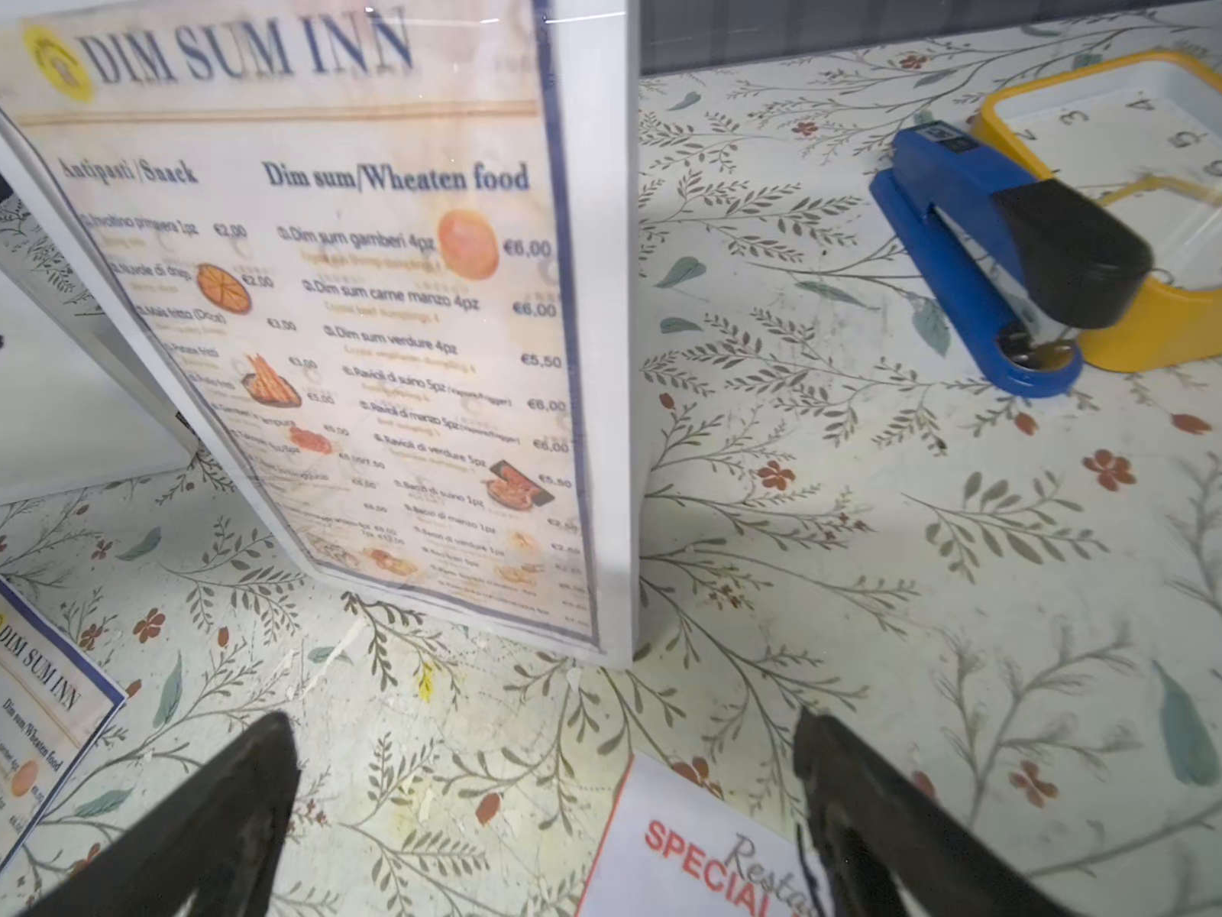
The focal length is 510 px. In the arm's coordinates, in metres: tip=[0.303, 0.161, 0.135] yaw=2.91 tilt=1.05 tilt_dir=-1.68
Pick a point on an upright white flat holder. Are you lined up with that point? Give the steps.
Upright white flat holder: pixel (610, 396)
Going straight down, the gripper lands at: (621, 776)
Offset right in the image: about 0.013 m, ignoring height (the point only appears left of the landing spot because of the viewpoint)
Offset up in the image: about 0.071 m
Image right, in the arm's axes = (cos(yaw), sin(yaw)) = (cos(2.91), sin(2.91)) = (-0.973, 0.230)
Image up, in the arm's axes = (-sin(yaw), cos(yaw)) = (-0.230, -0.973)
Move = offset right * image right + offset up * image up = 0.013 * (-0.973, 0.230) + 0.071 * (-0.230, -0.973) = (-0.029, -0.066) m
Target = tip + move = (0.303, 0.161) + (-0.029, -0.066) = (0.274, 0.095) m
Distance to move = sqrt((-0.029)^2 + (-0.066)^2) = 0.072 m
Lined up (within 0.02 m)? 0.072 >= 0.02, so no
